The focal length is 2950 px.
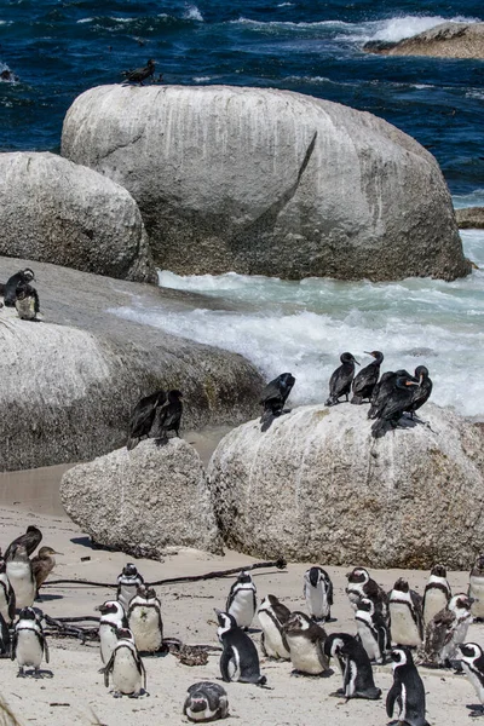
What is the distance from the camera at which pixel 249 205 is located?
39.0m

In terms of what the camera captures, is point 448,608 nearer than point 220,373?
Yes

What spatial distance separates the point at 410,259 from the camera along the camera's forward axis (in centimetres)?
4056

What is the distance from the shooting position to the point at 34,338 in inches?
1099

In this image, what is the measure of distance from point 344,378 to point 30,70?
56475mm

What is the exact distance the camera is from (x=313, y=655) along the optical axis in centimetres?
1622

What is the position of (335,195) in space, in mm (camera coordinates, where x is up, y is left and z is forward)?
(2217, -1241, 39000)

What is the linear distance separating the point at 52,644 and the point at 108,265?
66.2 ft

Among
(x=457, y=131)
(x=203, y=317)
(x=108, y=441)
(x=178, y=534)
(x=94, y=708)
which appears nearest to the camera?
(x=94, y=708)

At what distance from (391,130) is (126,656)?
26356mm

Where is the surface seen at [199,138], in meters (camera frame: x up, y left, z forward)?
(2.92, 0.56, 38.37)

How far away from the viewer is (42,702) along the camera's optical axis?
48.6 ft

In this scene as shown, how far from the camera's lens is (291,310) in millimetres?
36094

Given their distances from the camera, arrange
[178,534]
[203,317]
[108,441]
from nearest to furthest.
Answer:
[178,534] → [108,441] → [203,317]

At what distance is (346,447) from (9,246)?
588 inches

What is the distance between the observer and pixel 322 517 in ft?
70.7

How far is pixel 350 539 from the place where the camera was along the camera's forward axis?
2148 cm

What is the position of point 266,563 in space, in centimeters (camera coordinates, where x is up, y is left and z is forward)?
(-147, -18, 2161)

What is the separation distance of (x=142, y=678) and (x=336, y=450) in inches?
250

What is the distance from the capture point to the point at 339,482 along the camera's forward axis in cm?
2148

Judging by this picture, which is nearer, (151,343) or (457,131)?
(151,343)

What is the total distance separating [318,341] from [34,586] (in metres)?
15.6

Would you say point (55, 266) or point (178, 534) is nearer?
point (178, 534)
